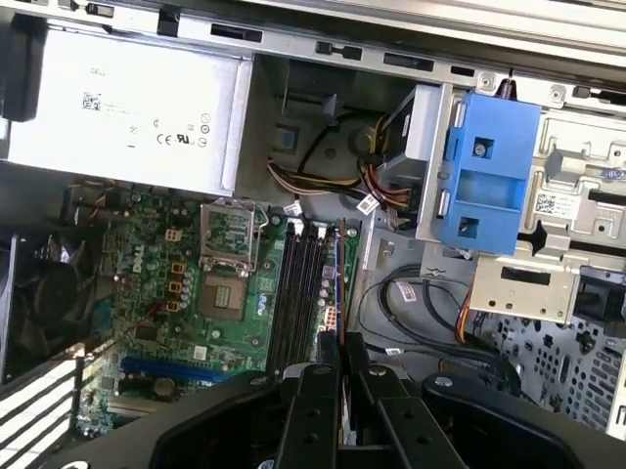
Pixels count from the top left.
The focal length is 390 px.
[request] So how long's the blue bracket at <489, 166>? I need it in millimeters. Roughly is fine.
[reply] 82 millimetres
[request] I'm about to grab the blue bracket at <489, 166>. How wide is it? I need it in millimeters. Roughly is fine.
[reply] 46 millimetres
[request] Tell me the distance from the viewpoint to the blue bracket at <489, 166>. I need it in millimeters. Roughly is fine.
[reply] 206 millimetres
